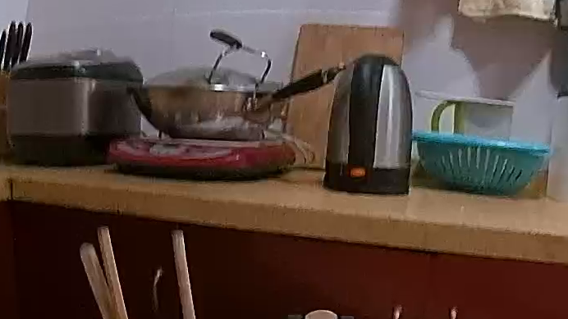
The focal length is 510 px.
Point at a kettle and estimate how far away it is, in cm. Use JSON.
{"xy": [368, 150], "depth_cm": 80.9}
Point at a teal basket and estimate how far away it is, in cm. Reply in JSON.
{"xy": [478, 165], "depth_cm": 91.7}
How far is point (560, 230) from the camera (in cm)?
63.5
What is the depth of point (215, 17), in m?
1.27
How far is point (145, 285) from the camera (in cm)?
76.1
